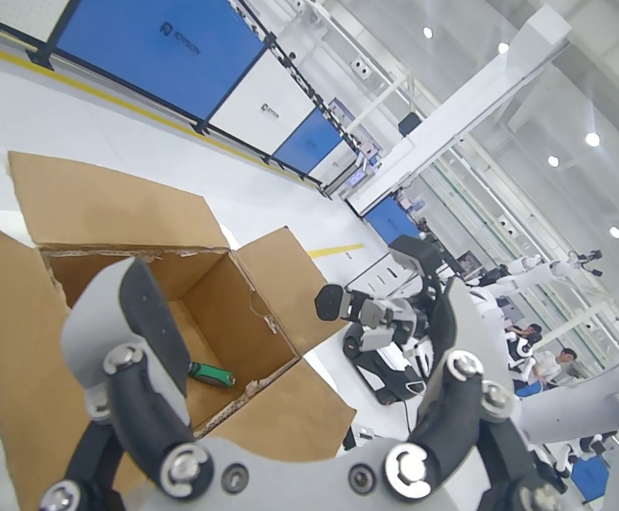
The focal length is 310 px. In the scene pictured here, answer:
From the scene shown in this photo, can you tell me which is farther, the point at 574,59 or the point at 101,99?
the point at 574,59

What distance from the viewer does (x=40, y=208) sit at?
11.65 inches

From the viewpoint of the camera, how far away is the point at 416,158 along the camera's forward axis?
5575 millimetres

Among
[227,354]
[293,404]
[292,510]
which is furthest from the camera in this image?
[227,354]

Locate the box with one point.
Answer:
(153, 267)

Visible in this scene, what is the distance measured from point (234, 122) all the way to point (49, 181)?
3222mm

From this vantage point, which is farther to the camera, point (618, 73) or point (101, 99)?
point (618, 73)

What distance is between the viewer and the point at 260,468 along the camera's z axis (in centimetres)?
5.7

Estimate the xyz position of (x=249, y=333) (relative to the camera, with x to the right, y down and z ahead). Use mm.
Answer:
(-102, 135, 516)

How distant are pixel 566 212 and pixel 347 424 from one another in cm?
742.2

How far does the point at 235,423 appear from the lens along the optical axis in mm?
320

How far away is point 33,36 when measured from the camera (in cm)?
162.1

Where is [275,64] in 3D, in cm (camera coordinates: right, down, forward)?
(-32.2, -181.6, 288.7)

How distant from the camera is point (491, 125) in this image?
6.189 m

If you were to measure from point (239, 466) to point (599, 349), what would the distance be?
8.428m

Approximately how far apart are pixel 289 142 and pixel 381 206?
9.664ft

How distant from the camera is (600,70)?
13.279 feet

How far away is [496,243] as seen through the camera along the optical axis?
6.500 meters
